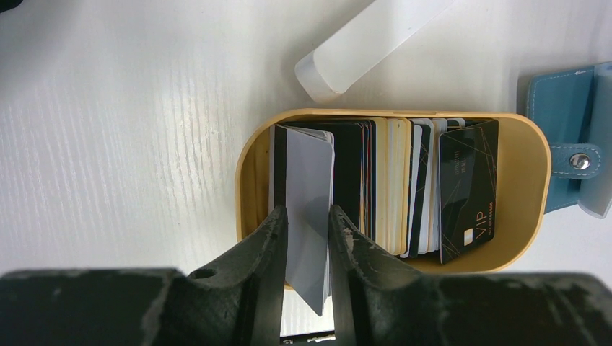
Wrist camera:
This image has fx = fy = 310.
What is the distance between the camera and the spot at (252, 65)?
~187 millimeters
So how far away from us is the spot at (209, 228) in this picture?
~204 millimeters
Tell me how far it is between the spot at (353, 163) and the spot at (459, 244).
~96 millimeters
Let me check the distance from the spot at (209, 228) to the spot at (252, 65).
~108 millimeters
